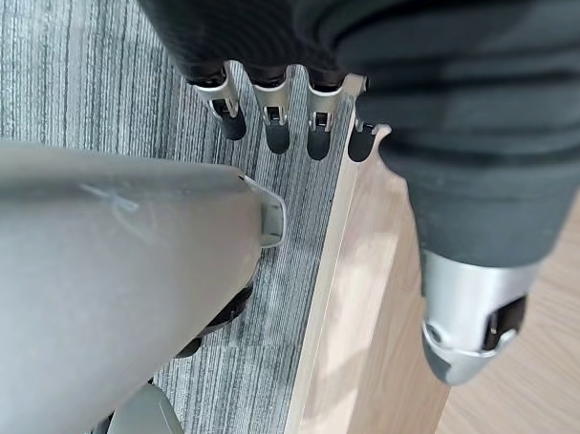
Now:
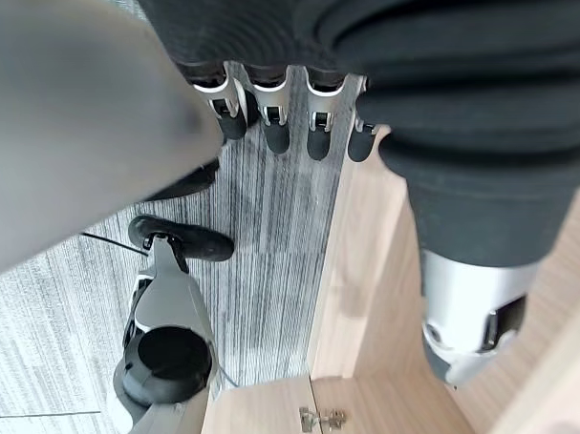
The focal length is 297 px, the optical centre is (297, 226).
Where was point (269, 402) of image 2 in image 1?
out of view
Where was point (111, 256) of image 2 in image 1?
hidden
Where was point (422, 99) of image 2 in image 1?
on the gripper
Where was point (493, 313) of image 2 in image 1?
on the gripper
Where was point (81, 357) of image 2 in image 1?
out of view
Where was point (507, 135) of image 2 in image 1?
on the gripper
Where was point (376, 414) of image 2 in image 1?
out of view
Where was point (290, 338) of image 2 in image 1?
out of view
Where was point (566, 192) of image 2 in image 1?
on the gripper
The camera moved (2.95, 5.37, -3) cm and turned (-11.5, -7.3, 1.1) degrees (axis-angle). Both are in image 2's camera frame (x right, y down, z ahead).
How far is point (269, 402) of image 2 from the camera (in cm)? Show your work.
Match in image 1: out of view, so can't triangulate
Depth ≈ 69.3 cm
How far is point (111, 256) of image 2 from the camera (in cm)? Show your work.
Match in image 1: hidden, so can't triangulate
Depth ≈ 57.1 cm
